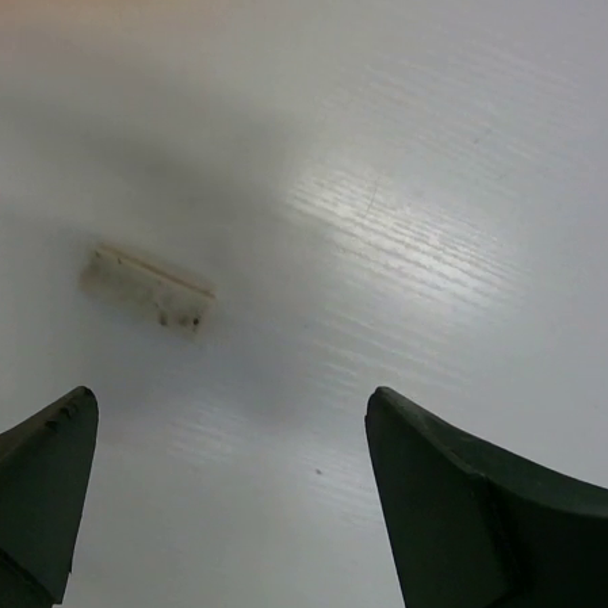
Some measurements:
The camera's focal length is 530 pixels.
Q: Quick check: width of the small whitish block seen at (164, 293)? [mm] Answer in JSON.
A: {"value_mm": 22}
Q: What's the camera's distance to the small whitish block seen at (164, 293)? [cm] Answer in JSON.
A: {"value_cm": 22.4}
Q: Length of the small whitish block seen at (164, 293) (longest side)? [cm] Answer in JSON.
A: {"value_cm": 5.3}
